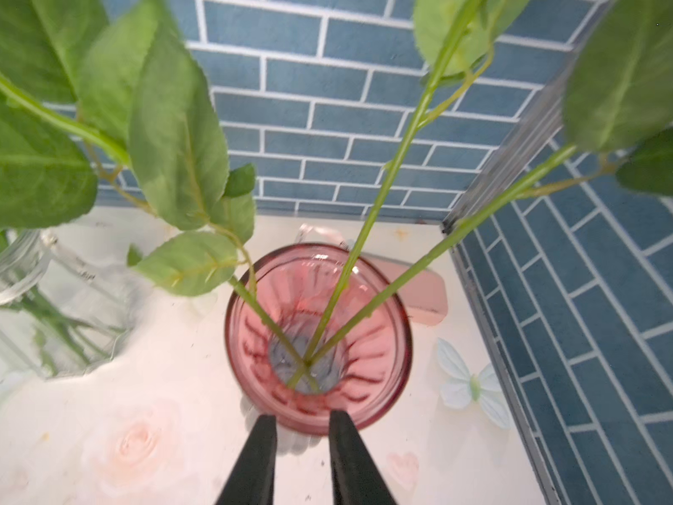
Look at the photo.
Shift needed to aim at the thin green rose stem seen at <435, 74>, excluding any forward motion in millimetres?
Answer:
61 to the right, 101 up
